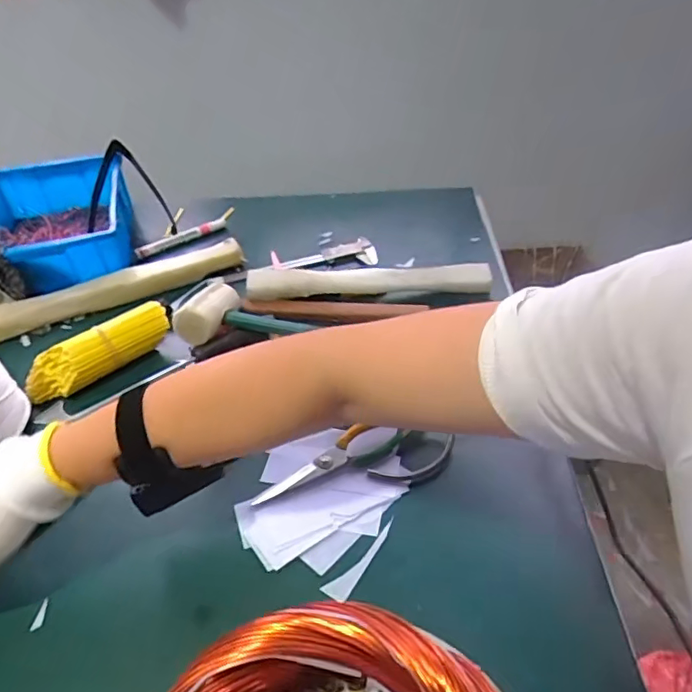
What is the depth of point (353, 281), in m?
0.67
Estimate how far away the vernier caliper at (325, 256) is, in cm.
77.5
